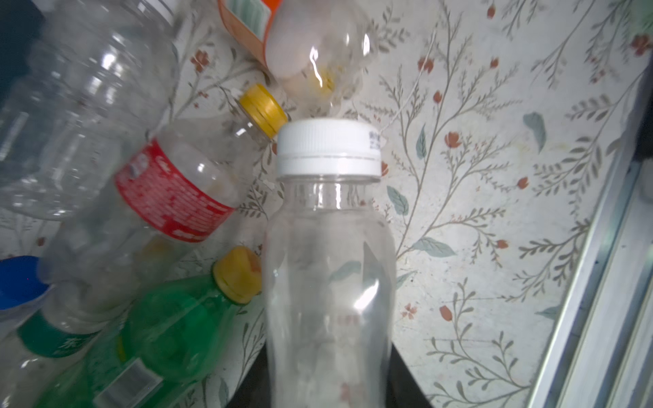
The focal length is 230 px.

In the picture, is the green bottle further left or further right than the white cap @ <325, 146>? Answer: left
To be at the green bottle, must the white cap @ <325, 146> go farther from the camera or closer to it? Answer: farther
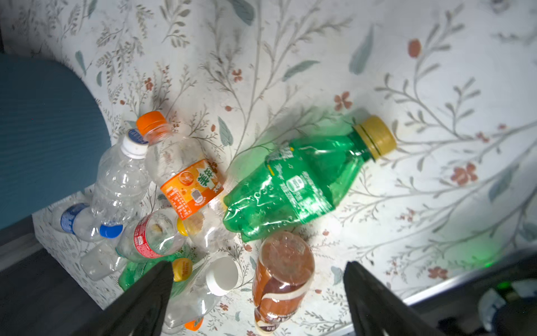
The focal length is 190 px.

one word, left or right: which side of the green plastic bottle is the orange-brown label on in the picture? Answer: left
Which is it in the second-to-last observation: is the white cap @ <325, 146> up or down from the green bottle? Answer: up
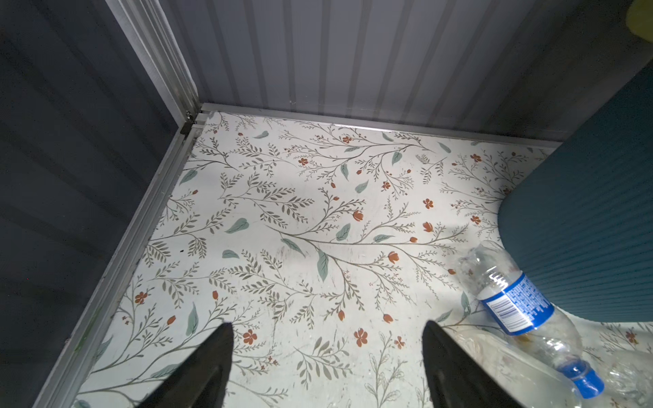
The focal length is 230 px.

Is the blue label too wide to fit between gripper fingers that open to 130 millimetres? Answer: no
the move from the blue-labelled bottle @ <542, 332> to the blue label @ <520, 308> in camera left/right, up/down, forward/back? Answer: left 16 millimetres, then up 20 millimetres, then forward 9 millimetres
